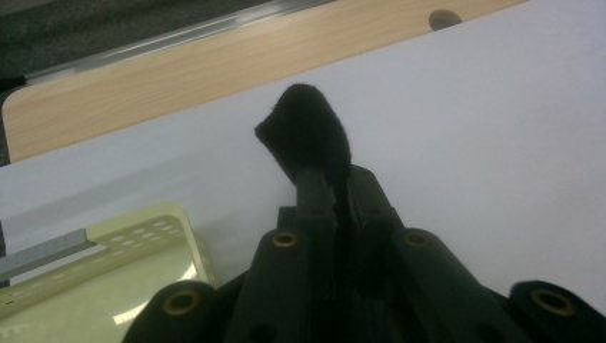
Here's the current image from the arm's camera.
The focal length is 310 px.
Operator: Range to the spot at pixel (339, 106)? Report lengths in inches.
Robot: Approx. 13.7 in.
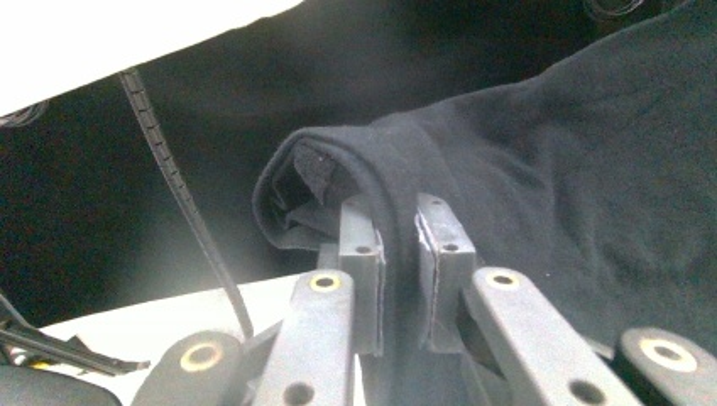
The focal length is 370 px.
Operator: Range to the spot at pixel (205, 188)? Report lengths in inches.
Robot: Approx. 44.5 in.
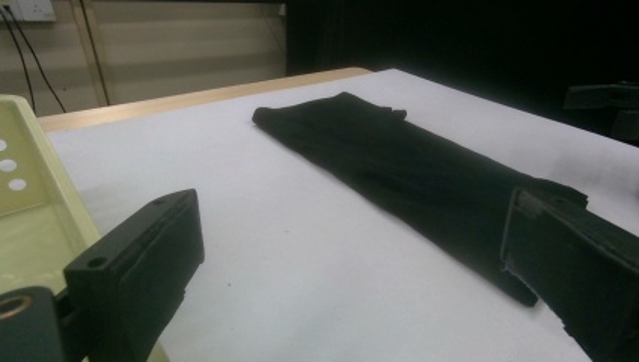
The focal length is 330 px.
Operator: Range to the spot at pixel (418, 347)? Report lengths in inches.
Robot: Approx. 7.5 in.
